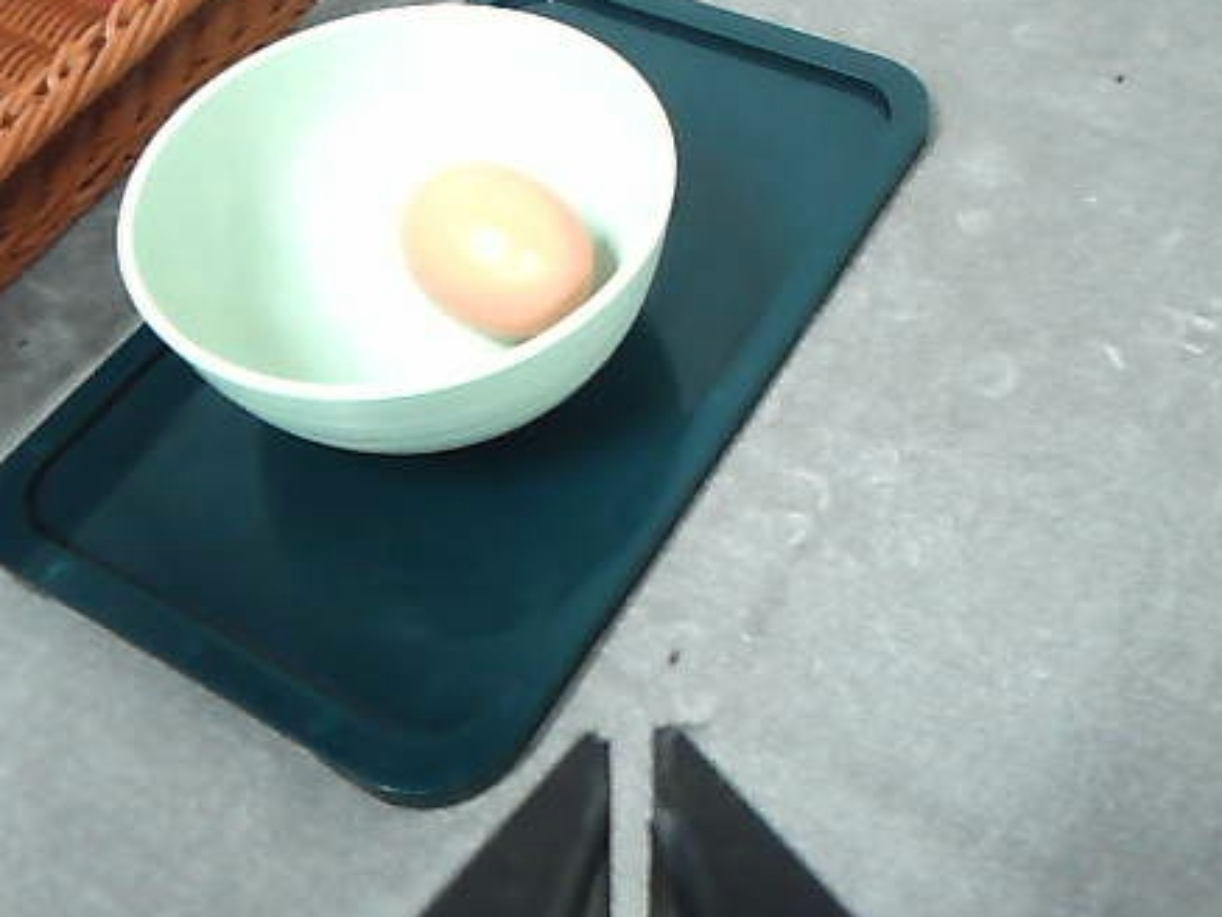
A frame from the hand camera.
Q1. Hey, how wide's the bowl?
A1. 130 millimetres.

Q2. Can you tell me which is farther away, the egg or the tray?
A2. The tray.

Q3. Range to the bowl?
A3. 350 millimetres.

